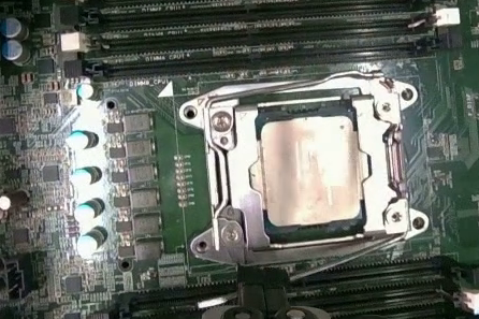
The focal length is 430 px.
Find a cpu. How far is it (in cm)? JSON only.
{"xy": [311, 173], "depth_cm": 17.6}
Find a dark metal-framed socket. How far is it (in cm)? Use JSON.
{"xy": [216, 183], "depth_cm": 17.7}
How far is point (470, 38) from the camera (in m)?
0.19
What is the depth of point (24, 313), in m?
0.17
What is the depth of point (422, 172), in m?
0.19
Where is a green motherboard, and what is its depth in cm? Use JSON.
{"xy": [151, 150], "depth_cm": 17.5}
